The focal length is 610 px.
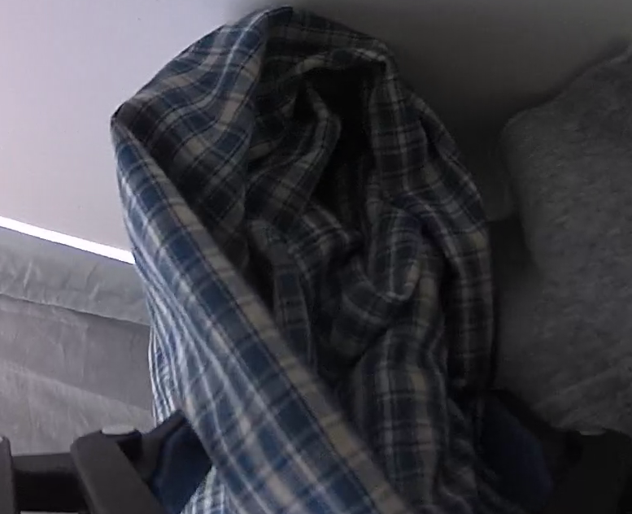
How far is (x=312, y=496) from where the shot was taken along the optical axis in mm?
92

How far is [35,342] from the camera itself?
1.290ft

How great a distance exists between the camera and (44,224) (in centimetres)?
36.5

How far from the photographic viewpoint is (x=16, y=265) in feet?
1.278

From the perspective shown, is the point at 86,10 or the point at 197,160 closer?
the point at 197,160

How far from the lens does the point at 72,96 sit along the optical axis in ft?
0.777

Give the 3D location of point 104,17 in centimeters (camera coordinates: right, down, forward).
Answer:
(-7.6, -8.3, 19.2)

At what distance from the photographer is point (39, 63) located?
0.220 metres

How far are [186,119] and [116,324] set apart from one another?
30.5cm

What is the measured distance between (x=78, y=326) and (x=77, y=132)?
0.181 metres

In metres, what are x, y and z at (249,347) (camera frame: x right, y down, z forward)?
(-0.011, 0.015, 0.100)

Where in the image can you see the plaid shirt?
(315, 259)

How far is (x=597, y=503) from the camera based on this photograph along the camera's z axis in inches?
2.72

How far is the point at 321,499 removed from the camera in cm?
9.1

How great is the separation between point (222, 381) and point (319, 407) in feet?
0.060

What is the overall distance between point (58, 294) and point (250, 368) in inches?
13.44

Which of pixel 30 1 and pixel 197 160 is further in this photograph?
pixel 30 1
